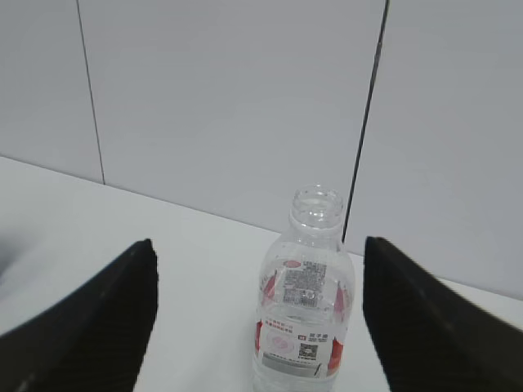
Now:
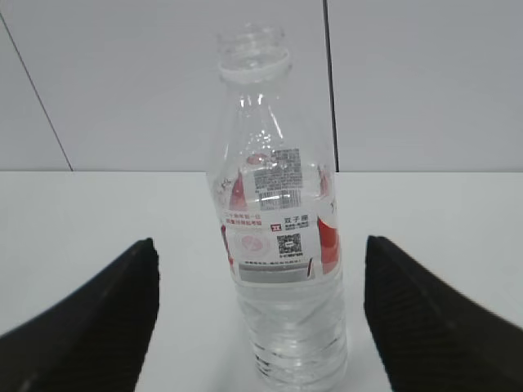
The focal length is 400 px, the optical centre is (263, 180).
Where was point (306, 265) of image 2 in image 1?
[315, 367]
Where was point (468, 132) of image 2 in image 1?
[462, 249]
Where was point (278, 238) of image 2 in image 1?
[301, 344]
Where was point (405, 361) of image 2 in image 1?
on the gripper
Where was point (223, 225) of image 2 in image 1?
[261, 322]
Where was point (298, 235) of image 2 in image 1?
[316, 346]
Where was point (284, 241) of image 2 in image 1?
[305, 348]
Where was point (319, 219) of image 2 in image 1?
[335, 338]
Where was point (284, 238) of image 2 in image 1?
[306, 345]
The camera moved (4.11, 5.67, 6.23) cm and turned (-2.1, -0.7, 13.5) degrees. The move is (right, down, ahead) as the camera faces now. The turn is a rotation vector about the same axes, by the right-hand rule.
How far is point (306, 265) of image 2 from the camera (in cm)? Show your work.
Same point in image 1: (315, 367)
Lens distortion: small
Corrected for the turn = (315, 367) rotated by (2.1, 0.7, -13.5) degrees = (359, 332)
Disparity in y = 332 - 265 = 67 px
Pixels from centre = 332 - 180 = 152 px
Depth = (focal length × move down - pixels from centre × move ahead) / disparity = (400 × 5.67 - 152 × 6.23) / 67 = (2268 - 946.96) / 67 = 1321.04 / 67 = 19.7 cm
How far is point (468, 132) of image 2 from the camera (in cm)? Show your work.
Same point in image 1: (462, 249)
Lens distortion: small
Corrected for the turn = (462, 249) rotated by (2.1, 0.7, -13.5) degrees = (476, 186)
Disparity in y = 186 - 132 = 54 px
Pixels from centre = 186 - 180 = 6 px
Depth = (focal length × move down - pixels from centre × move ahead) / disparity = (400 × 5.67 - 6 × 6.23) / 54 = (2268 - 37.38) / 54 = 2230.62 / 54 = 41.3 cm
